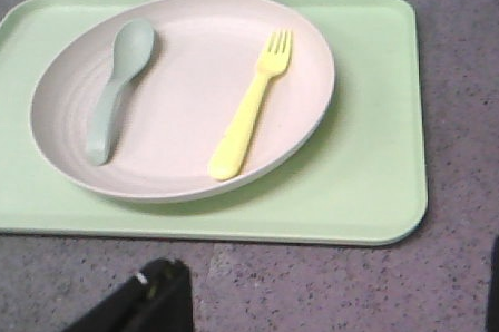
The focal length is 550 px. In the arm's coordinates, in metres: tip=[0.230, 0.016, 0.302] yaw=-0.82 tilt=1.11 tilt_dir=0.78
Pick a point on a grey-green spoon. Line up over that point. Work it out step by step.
Grey-green spoon: pixel (134, 40)
Where the gripper would land: below the picture
Offset right in the picture ≈ -0.183 m
Offset up in the picture ≈ 0.338 m
Picture right, in the arm's axes = (cos(yaw), sin(yaw)) = (cos(-0.82), sin(-0.82)) = (0.682, -0.731)
Picture up, in the arm's axes = (-sin(yaw), cos(yaw)) = (0.731, 0.682)
Move = offset right × picture right + offset up × picture up = -0.183 × (0.682, -0.731) + 0.338 × (0.731, 0.682) = (0.122, 0.364) m
Target = tip + move = (0.230, 0.016) + (0.122, 0.364) = (0.352, 0.380) m
Distance to move = √(0.122² + 0.364²) = 0.384 m
Lined up before moving (within 0.02 m)? 0.384 ≥ 0.02, so no
